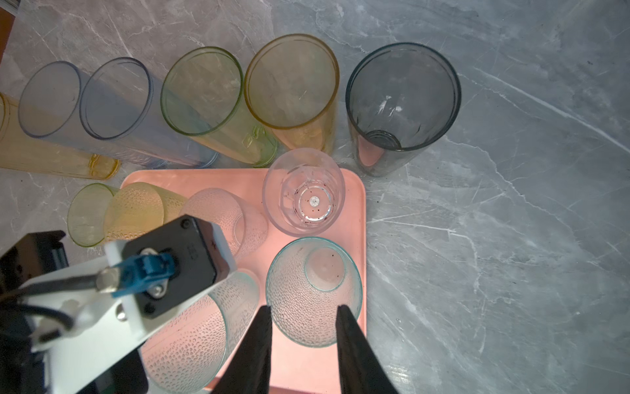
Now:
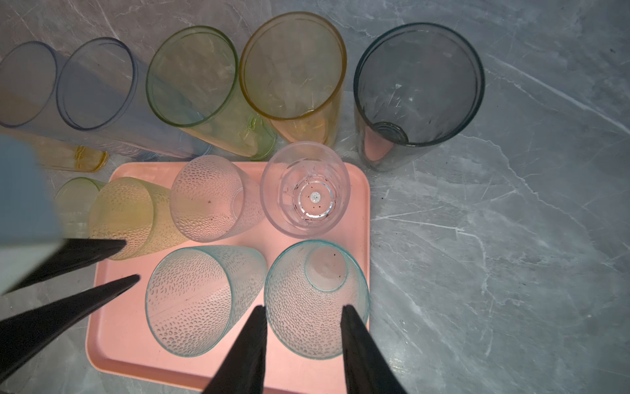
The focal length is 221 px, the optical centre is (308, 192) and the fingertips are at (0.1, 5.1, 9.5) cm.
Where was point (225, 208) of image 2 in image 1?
[231, 212]
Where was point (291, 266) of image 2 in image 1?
[291, 265]
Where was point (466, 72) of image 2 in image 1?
[446, 85]
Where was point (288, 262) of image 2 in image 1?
[288, 260]
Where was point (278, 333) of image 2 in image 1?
[279, 324]
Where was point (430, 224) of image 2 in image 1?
[423, 225]
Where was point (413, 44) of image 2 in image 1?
[399, 61]
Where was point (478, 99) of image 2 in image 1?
[455, 109]
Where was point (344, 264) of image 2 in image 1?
[342, 264]
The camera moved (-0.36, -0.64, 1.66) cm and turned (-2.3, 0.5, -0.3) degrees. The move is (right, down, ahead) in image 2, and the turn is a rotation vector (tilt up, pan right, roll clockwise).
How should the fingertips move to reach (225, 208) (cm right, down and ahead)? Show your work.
Same point in image 1: (231, 212)
Lens distortion: small
Without the rotation = (231, 212) rotated by (2.3, -0.5, 0.3) degrees = (229, 203)
Shift in y = 203 - 208 = -5 px, too small to triangulate
Depth ≈ 20.3 cm
Right of the camera = (x - centre x) · depth / focal length = (225 - 308) · 20.3 / 221 = -7.6 cm
Down from the camera = (y - centre y) · depth / focal length = (208 - 192) · 20.3 / 221 = 1.5 cm
Offset = (right, down, depth) - fingertips = (-7.6, 1.5, 20.3) - (0.1, 5.1, 9.5) = (-7.7, -3.6, 10.8) cm
Between the fingers? no
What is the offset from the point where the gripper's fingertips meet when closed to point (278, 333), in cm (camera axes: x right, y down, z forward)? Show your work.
Same point in image 1: (279, 324)
Lens distortion: small
Without the rotation = (279, 324) rotated by (2.3, -0.5, 0.3) degrees = (277, 312)
Shift in y = 312 - 333 = -21 px
Pixels from centre = 312 - 192 = 120 px
Depth = (focal length · move down - pixels from centre · move ahead) / shift = (221 · (-0.64) - 120 · 1.66) / (-21) = (-141.44 - 199.2) / (-21) = -340.64 / (-21) = 16.2 cm
Right of the camera ≈ -2.2 cm
Down from the camera ≈ 9.7 cm
Offset = (right, down, depth) - fingertips = (-2.2, 9.7, 16.2) - (0.1, 5.1, 9.5) = (-2.3, 4.6, 6.7) cm
Between the fingers? no
